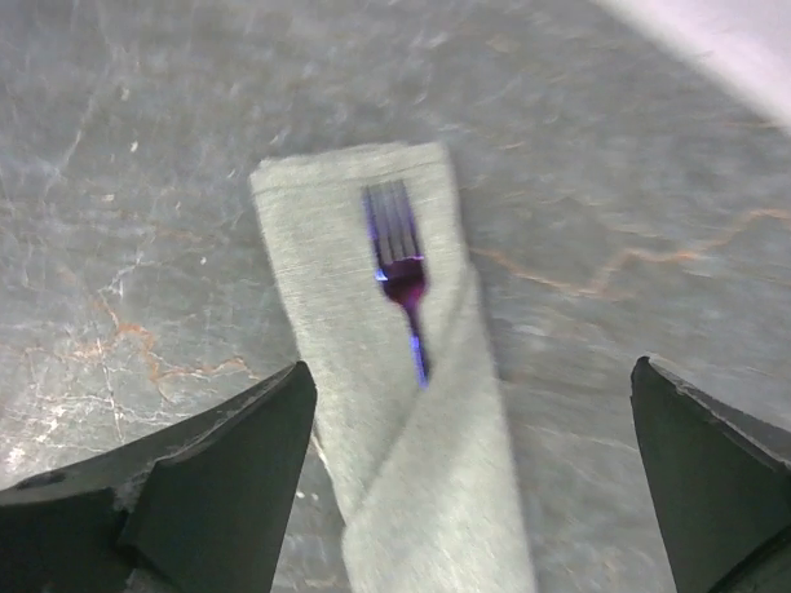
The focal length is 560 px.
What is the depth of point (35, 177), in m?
0.25
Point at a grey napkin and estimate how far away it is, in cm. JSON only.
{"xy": [414, 442], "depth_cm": 28.6}
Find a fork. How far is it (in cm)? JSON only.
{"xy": [394, 239], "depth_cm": 29.3}
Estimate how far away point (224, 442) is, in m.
0.10
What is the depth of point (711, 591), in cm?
10.0
